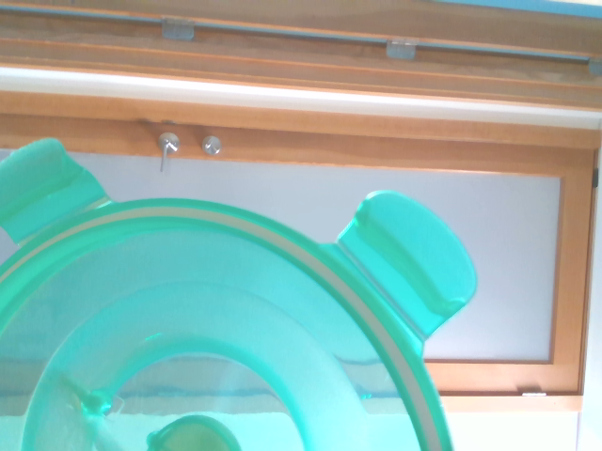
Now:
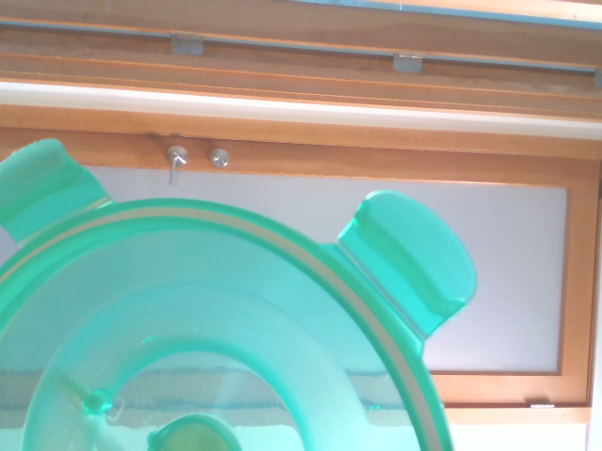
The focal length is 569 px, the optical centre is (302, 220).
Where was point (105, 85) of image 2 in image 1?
[95, 71]
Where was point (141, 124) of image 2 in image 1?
[132, 111]
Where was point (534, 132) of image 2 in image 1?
[528, 121]
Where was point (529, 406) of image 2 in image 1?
[521, 394]
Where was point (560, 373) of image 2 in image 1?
[552, 362]
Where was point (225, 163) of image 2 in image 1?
[217, 151]
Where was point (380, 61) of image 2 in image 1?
[373, 48]
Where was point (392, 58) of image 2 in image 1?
[385, 45]
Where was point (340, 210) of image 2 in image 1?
[332, 199]
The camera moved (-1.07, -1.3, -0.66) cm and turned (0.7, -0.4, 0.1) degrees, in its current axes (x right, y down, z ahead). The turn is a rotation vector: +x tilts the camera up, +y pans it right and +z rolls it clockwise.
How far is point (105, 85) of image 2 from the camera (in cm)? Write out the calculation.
Same point in image 1: (95, 71)
Lens distortion: small
Without the rotation = (95, 71) rotated by (-0.7, 0.4, -0.1) degrees = (100, 79)
Disparity in y = 79 - 85 = -6 px, too small to triangulate
Depth ~ 140.5 cm
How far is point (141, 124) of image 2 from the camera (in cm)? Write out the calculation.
Same point in image 1: (132, 111)
Lens distortion: small
Without the rotation = (132, 111) rotated by (-0.7, 0.4, -0.1) degrees = (137, 119)
Disparity in y = 119 - 124 = -5 px, too small to triangulate
Depth ~ 159.3 cm
